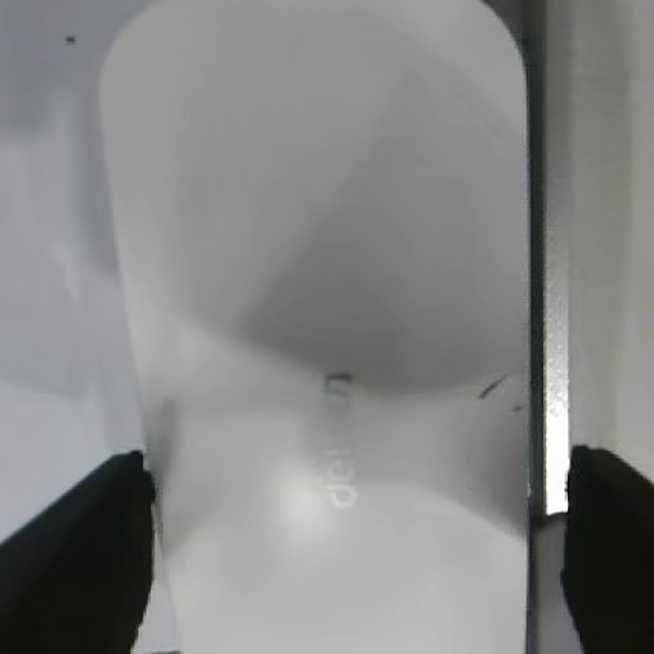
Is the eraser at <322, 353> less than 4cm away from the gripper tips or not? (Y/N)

Y

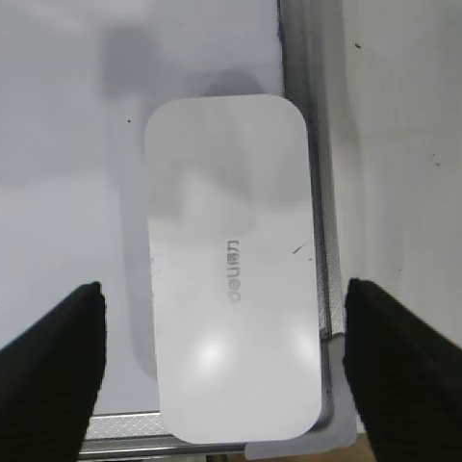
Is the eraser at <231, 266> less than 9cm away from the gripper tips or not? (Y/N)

Y

